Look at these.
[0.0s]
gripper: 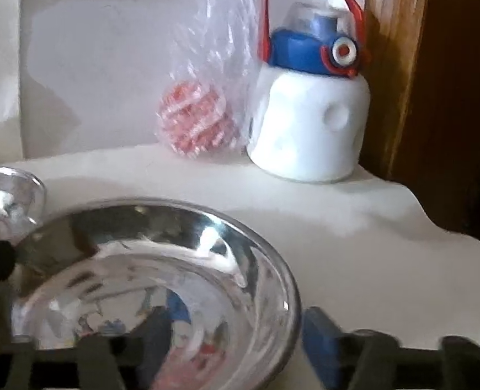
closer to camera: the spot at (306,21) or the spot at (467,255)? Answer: The spot at (467,255)
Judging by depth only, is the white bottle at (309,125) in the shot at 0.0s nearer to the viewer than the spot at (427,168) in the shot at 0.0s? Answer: Yes
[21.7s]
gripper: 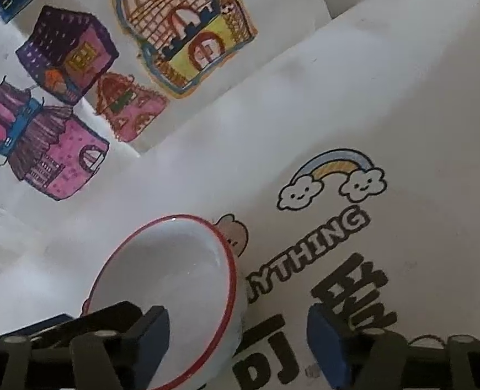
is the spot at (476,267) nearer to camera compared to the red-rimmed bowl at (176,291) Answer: Yes
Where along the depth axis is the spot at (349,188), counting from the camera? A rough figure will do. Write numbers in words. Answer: Two hundred five millimetres
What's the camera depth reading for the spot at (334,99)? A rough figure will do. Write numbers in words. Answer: Two hundred forty-nine millimetres
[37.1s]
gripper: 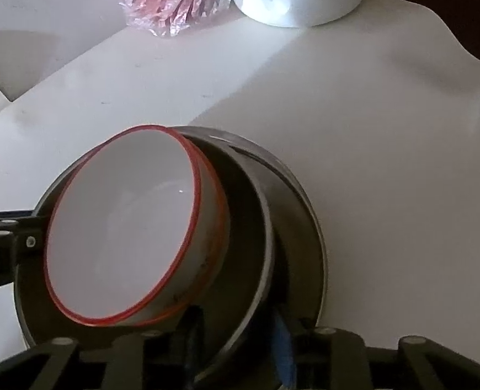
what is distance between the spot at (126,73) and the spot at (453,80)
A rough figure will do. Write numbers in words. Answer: Two hundred fifty-six millimetres
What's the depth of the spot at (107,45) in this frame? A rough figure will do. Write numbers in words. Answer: Three hundred fifty-four millimetres
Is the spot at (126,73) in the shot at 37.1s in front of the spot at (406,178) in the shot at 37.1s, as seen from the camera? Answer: No
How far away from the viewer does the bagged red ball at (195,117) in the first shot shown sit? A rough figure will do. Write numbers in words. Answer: Three hundred seventy-seven millimetres
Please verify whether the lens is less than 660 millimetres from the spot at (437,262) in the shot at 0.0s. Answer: Yes
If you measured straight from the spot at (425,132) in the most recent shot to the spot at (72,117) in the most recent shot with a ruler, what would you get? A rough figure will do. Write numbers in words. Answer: Two hundred sixty-eight millimetres
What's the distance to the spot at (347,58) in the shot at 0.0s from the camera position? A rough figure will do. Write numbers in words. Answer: Three hundred twenty-five millimetres
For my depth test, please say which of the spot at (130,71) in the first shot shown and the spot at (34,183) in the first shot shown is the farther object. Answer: The spot at (130,71) in the first shot shown
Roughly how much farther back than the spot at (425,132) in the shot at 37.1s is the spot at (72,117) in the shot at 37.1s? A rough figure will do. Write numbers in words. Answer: Seventy-eight millimetres
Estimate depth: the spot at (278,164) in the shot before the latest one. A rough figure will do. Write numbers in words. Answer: Two hundred forty-two millimetres
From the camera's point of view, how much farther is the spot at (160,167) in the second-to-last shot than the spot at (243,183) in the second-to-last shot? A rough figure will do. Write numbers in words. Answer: Fifty-seven millimetres
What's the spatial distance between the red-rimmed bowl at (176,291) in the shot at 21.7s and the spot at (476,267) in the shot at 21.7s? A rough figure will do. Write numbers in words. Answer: One hundred thirty-three millimetres
